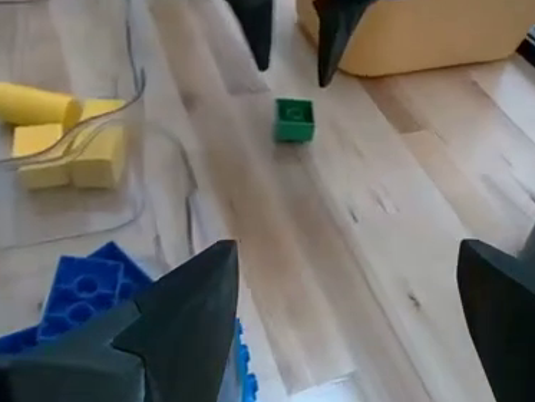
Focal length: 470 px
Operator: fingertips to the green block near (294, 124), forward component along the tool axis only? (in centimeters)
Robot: 27.2 cm.
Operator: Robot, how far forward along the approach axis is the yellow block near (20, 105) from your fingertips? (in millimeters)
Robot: 240 mm.
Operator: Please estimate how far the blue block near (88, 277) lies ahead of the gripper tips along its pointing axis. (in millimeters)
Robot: 106 mm.
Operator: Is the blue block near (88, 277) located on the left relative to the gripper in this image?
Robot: Yes.
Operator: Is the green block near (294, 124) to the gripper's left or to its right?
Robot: Left.
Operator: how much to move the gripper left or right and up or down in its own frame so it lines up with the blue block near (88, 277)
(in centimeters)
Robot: Left by 12.0 cm and down by 7.2 cm.
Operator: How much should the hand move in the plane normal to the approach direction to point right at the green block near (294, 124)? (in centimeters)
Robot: Left by 1.7 cm and down by 3.3 cm.
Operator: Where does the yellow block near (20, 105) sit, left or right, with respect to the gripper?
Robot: Left.
